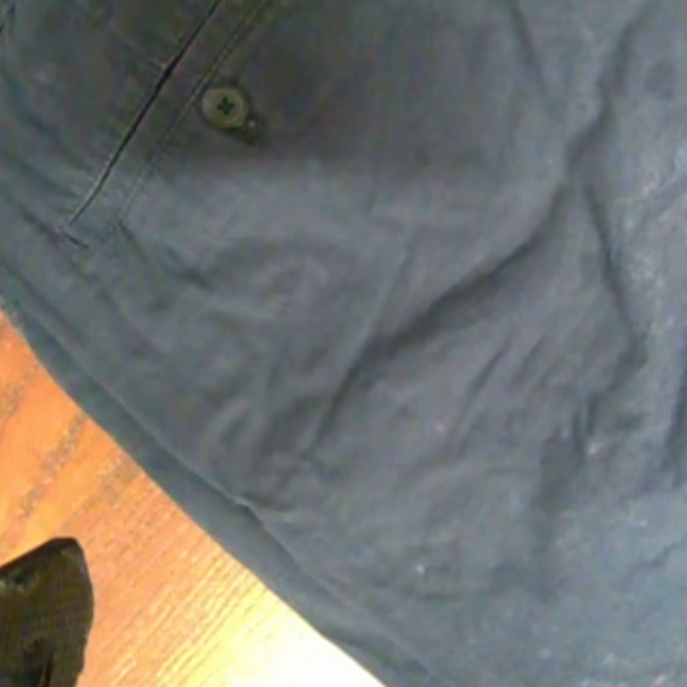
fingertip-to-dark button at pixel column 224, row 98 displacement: 6.9 centimeters to the left, 4.8 centimeters up and 17.7 centimeters forward
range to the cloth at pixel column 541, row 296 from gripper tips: 16.7 centimeters
